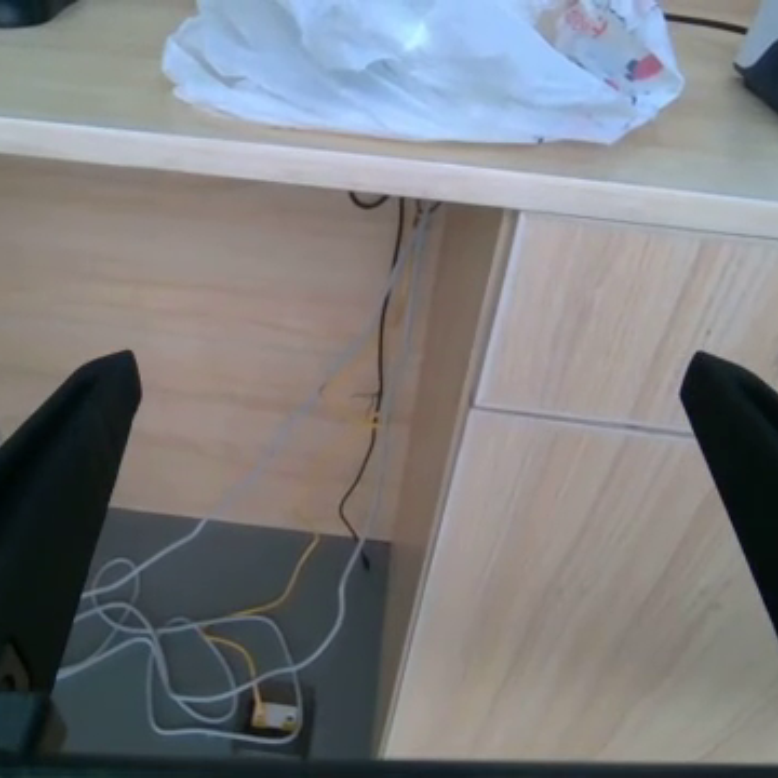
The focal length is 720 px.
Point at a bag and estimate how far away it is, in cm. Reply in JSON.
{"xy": [487, 72], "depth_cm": 27.9}
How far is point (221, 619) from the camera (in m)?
1.160
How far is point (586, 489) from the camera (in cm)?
43.6
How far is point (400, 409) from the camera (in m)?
1.056
